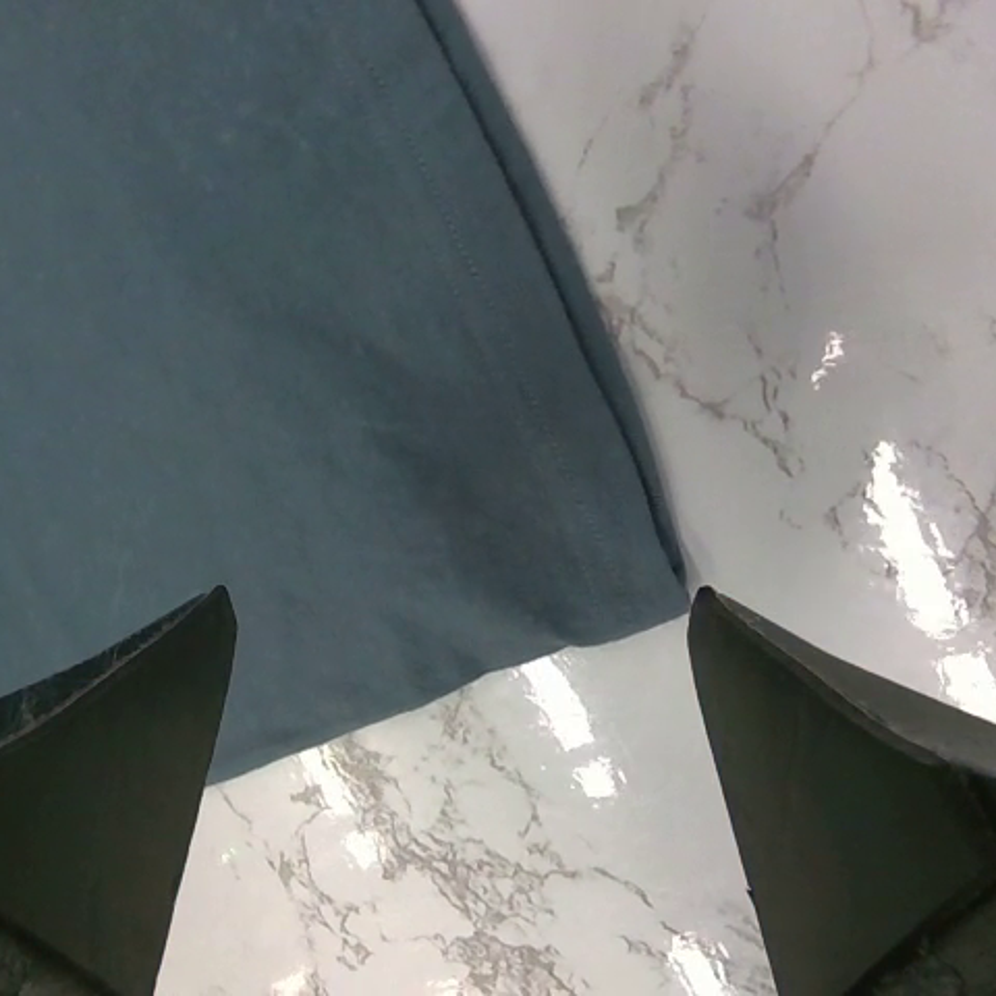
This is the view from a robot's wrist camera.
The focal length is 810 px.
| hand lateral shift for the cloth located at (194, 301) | left: 3 in |
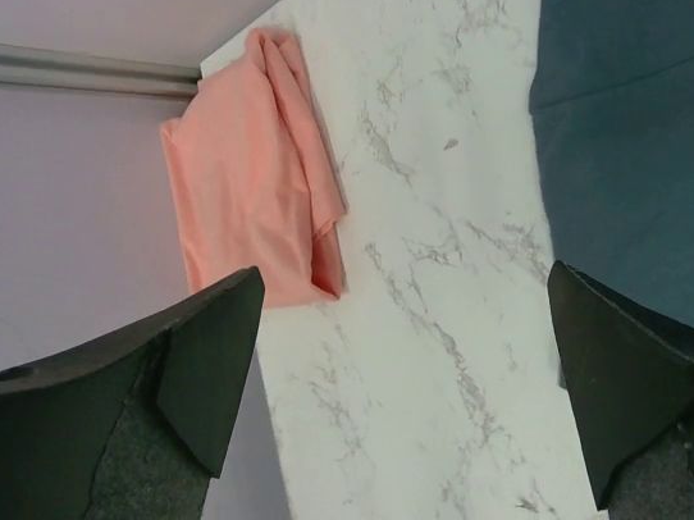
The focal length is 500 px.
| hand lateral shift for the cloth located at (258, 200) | left: 5 in |
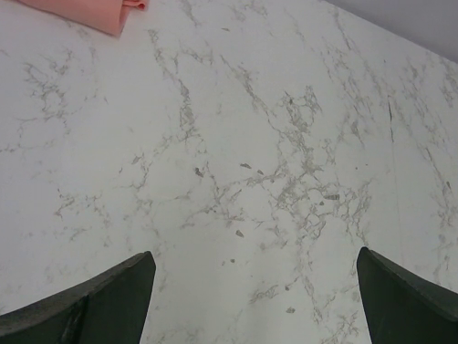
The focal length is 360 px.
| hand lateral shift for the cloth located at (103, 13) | left: 7 in |
